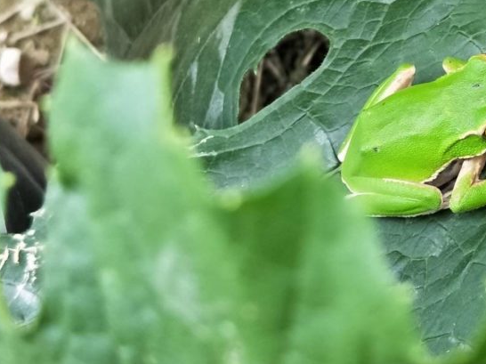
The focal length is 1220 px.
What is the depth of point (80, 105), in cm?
13.9
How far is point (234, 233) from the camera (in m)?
0.137
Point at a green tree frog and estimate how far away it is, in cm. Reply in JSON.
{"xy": [441, 140], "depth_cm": 23.5}
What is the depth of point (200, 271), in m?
0.139
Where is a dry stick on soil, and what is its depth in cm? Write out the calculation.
Position in the image: (74, 30)
Edge pixels: (48, 0), (102, 60)
Apparent size = √((102 − 48)² + (60 − 0)²) = 81 px
Physical size ≈ 2.3 cm
Depth = focal length × physical size / apparent size = 1220 × 2.3 / 81 = 34.6 cm
